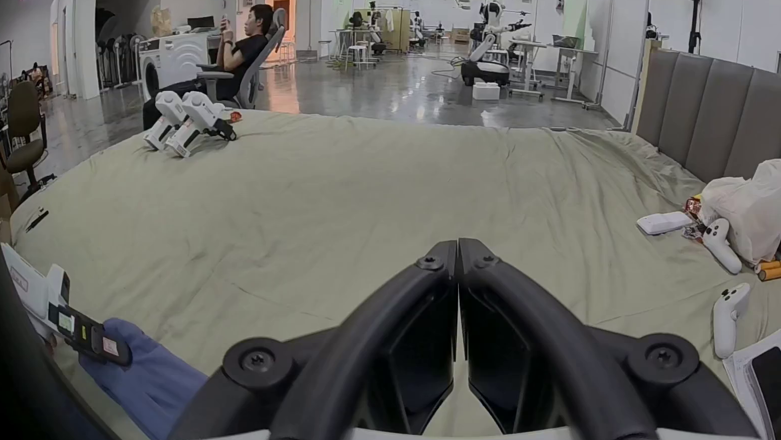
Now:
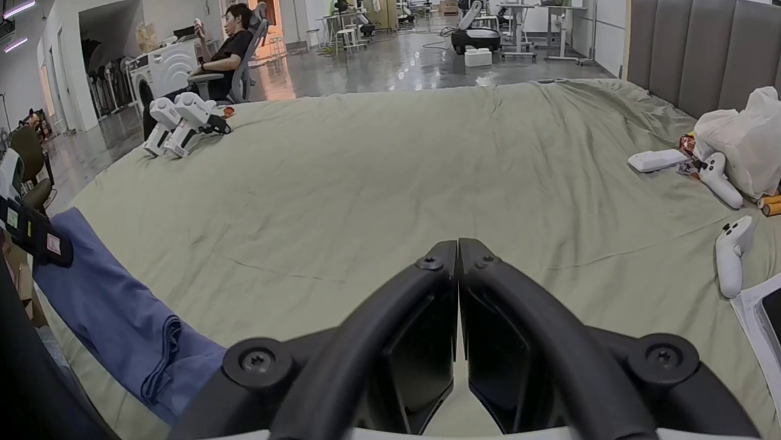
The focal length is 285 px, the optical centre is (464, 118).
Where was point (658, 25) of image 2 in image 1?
[674, 85]
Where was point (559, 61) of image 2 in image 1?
[565, 102]
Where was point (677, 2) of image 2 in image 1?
[695, 65]
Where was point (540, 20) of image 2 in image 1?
[550, 59]
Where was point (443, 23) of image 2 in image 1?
[453, 51]
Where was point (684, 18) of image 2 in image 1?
[701, 81]
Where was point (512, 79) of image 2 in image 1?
[519, 118]
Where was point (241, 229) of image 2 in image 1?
[245, 252]
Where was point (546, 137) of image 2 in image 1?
[558, 190]
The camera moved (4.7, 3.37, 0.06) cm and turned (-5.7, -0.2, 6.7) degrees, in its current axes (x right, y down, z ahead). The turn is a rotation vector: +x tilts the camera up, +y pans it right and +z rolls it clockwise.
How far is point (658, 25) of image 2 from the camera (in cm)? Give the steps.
Match in image 1: (674, 85)
Lens distortion: too large to triangulate
Depth by eye ≈ 74.1 cm
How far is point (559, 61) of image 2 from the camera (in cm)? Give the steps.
Match in image 1: (565, 102)
Lens distortion: small
Without the rotation = (565, 102) rotated by (5.7, 0.2, -6.7) degrees = (563, 61)
Shift in x = 563 - 559 = 4 px, too small to triangulate
Depth by eye ≈ 352.3 cm
